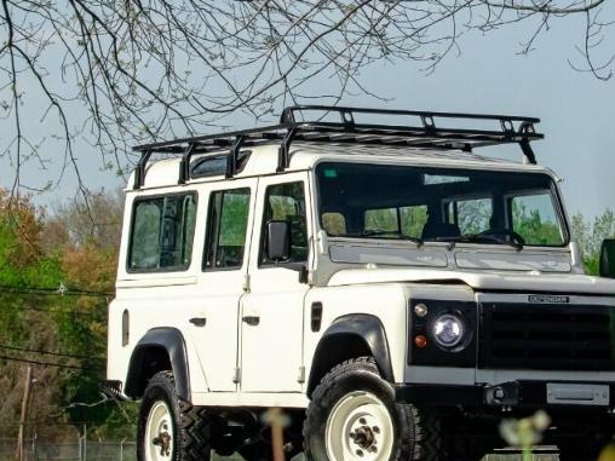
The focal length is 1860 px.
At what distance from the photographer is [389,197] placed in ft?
43.7

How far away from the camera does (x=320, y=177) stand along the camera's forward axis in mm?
13029

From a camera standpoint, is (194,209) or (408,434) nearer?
(408,434)

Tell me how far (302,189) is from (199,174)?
1688 mm

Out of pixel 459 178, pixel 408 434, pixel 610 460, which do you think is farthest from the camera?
pixel 459 178

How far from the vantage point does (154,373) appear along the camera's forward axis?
15002 millimetres

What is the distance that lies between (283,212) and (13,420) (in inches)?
2709

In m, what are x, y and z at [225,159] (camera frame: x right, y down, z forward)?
(-0.63, -0.55, 14.31)

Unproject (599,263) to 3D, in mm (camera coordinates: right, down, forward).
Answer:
(2142, 241, 13549)

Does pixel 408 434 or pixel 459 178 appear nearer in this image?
pixel 408 434

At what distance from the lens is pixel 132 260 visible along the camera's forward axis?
15191 millimetres

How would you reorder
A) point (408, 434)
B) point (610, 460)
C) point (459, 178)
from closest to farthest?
point (610, 460) < point (408, 434) < point (459, 178)

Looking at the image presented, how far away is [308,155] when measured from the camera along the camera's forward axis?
13.2 metres

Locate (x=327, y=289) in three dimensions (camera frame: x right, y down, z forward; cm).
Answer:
(13, 40, 1245)

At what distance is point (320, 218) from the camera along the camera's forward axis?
12880 mm

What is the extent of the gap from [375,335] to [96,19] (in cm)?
576

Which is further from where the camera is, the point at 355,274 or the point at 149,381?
the point at 149,381

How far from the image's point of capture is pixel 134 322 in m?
14.9

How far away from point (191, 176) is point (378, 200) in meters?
1.99

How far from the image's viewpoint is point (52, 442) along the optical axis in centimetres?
7994

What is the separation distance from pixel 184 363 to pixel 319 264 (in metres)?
1.83

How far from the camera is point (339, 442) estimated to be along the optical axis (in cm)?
1199

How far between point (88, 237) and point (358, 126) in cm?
380
